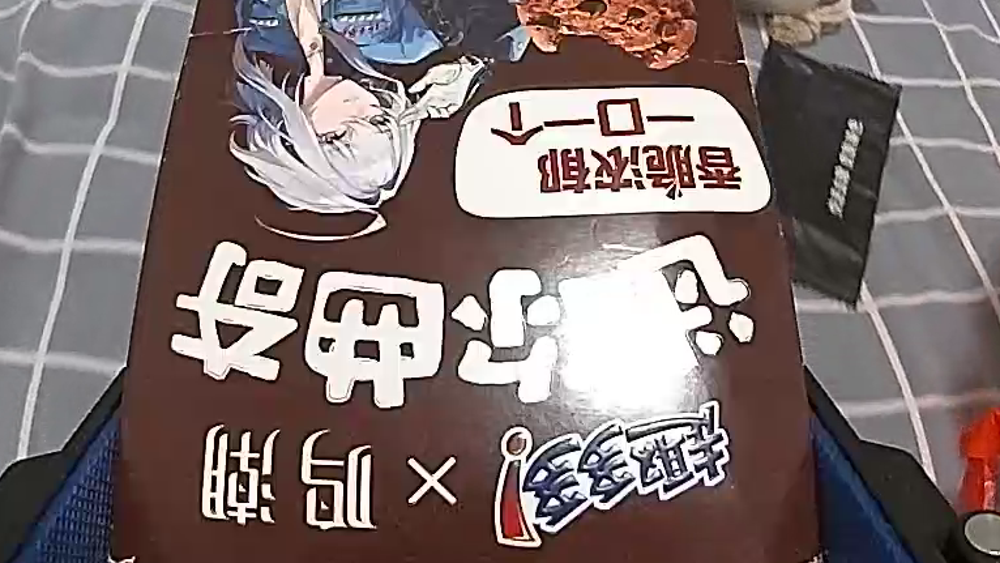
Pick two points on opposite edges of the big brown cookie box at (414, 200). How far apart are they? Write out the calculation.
Actual size ≈ 8.5 cm
Endpoints: (156, 198), (770, 204)
Size in pixels = √((770 - 156)² + (204 - 198)²) = 614 px
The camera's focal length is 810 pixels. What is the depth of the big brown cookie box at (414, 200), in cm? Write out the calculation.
Distance = focal length × actual size / size in pixels = 810 × 8.5 / 614 = 11.2 cm
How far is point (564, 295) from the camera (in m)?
0.10
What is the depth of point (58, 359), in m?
0.19
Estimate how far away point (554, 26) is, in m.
0.12
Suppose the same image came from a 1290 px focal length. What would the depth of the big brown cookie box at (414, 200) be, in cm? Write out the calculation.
Distance = focal length × actual size / size in pixels = 1290 × 8.5 / 614 = 17.9 cm
